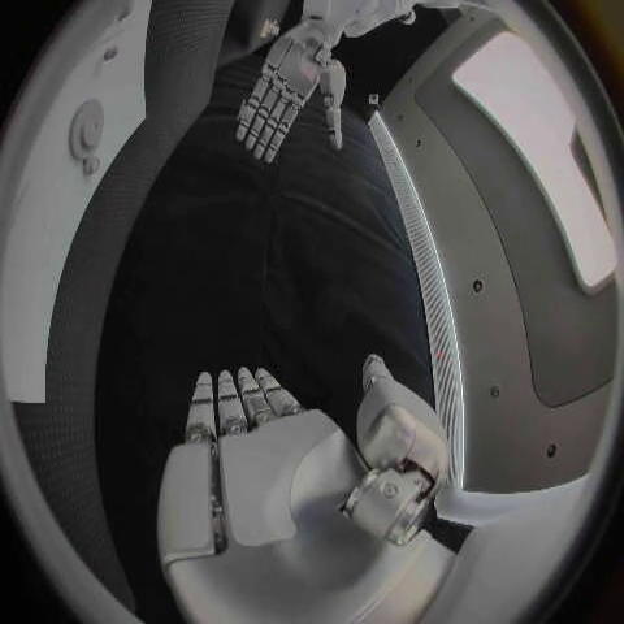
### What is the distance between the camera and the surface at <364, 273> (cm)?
The surface at <364, 273> sits about 95.4 cm away.

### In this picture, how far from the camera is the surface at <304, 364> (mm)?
Somewhere near 708 mm.

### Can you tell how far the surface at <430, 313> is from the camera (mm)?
That's 1088 mm.

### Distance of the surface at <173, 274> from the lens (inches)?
Around 21.9 in.

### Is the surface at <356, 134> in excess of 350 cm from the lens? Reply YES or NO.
NO

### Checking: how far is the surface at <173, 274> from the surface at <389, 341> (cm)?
~106.9 cm

